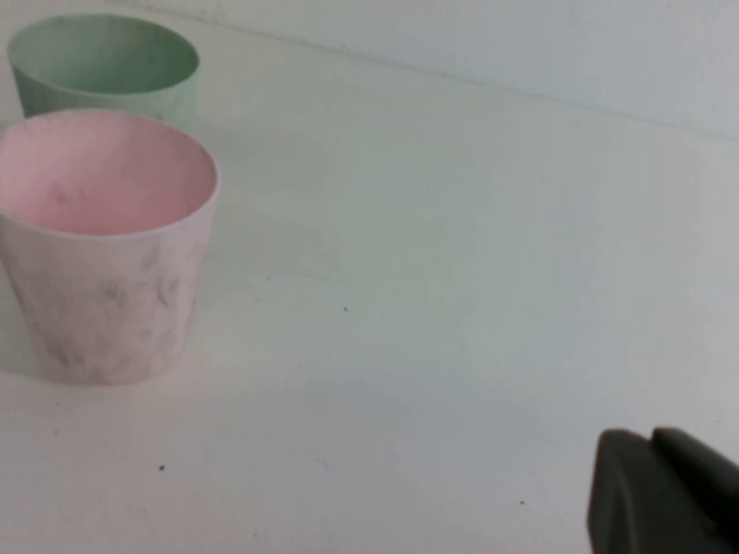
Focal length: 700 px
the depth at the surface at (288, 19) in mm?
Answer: 551 millimeters.
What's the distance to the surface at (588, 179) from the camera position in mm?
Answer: 481 millimeters.
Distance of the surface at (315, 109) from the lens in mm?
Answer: 484 millimeters.
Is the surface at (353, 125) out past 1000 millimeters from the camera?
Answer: No.
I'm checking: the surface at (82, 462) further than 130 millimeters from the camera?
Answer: Yes.
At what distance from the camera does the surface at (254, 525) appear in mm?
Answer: 247 millimeters.
